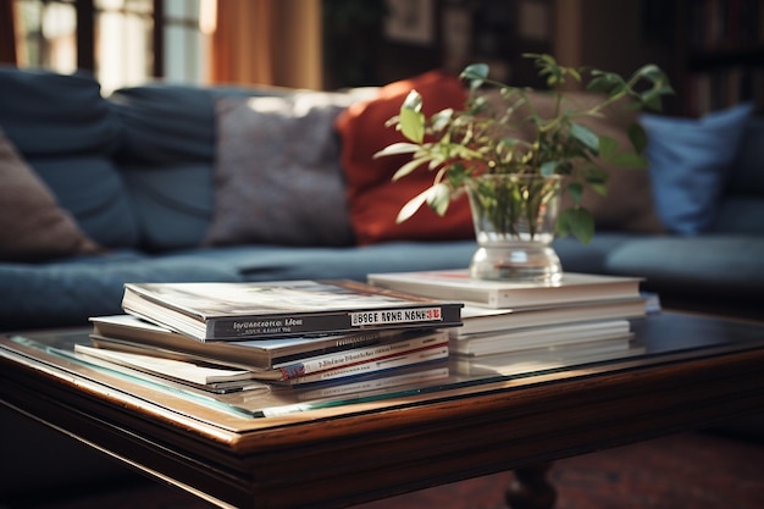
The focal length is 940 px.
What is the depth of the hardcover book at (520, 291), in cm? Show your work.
Opposite edges: (370, 284), (639, 293)
Real span ≈ 32.9 cm
Apparent span = √((639 − 370)² + (293 − 284)²) = 269 px
Depth = focal length × real span / apparent span = 940 × 32.9 / 269 = 115.0 cm
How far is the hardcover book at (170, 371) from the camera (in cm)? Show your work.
Opposite edges: (75, 351), (256, 382)
Real span ≈ 16.4 cm
Apparent span = √((256 − 75)² + (382 − 351)²) = 184 px
Depth = focal length × real span / apparent span = 940 × 16.4 / 184 = 83.8 cm
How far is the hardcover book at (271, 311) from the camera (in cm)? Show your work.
Opposite edges: (123, 309), (464, 304)
Real span ≈ 32.3 cm
Apparent span = √((464 − 123)² + (309 − 304)²) = 341 px
Depth = focal length × real span / apparent span = 940 × 32.3 / 341 = 89.0 cm
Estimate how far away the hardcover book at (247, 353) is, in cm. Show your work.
Opposite edges: (92, 324), (447, 342)
Real span ≈ 32.9 cm
Apparent span = √((447 − 92)² + (342 − 324)²) = 355 px
Depth = focal length × real span / apparent span = 940 × 32.9 / 355 = 87.1 cm
